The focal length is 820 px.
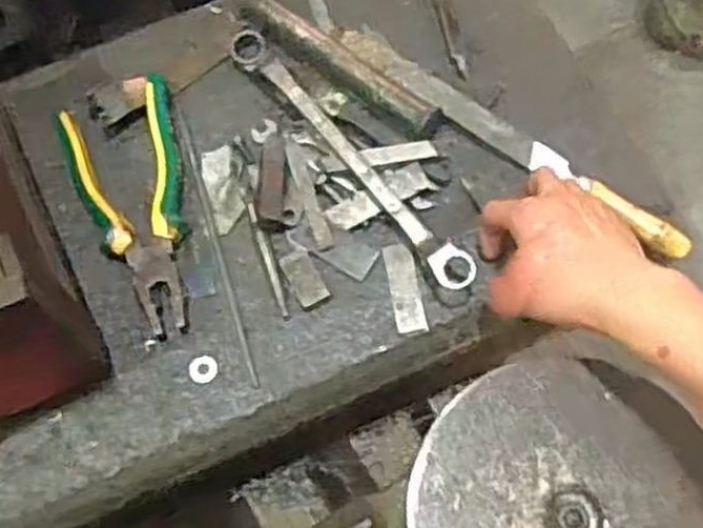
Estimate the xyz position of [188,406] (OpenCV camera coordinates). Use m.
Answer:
(-0.107, 0.094, 0.538)

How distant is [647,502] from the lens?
0.481 meters

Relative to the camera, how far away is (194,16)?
2.082 feet

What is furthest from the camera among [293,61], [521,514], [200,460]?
[293,61]

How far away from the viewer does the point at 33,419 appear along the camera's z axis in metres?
0.532

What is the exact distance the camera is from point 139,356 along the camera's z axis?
0.549 m

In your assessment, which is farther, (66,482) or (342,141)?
(342,141)

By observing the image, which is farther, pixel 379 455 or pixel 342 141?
pixel 379 455

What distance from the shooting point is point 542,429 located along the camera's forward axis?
494 millimetres

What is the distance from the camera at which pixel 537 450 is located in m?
0.489

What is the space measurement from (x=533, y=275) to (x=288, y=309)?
171mm

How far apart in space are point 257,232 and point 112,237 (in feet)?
0.328

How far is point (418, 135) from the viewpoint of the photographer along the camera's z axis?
1.947ft

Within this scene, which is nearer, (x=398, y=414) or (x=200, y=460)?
(x=200, y=460)

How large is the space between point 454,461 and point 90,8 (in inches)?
22.30

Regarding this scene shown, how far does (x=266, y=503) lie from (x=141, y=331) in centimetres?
17.6

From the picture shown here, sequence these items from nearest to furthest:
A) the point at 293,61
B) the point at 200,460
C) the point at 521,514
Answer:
the point at 521,514
the point at 200,460
the point at 293,61

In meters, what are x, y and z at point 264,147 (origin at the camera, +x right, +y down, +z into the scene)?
(-0.063, -0.084, 0.596)

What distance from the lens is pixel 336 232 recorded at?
0.569 meters

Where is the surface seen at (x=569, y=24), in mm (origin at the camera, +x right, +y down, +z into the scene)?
(420, -462, 1601)

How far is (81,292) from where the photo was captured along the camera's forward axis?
0.569m

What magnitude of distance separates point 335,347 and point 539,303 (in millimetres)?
145

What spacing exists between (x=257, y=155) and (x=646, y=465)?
330 millimetres
